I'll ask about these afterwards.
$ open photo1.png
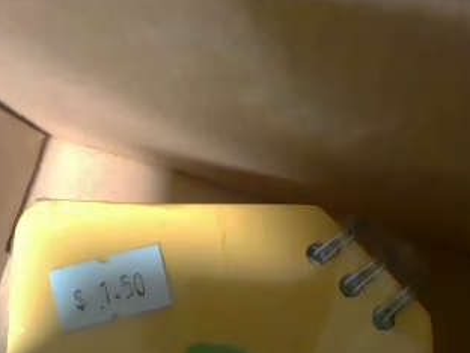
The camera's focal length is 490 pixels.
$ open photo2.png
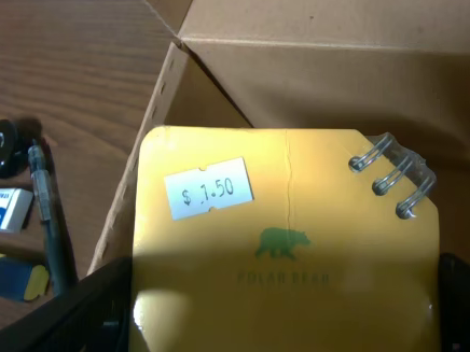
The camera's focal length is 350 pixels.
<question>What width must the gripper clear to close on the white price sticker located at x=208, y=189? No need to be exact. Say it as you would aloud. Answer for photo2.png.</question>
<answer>one centimetre</answer>
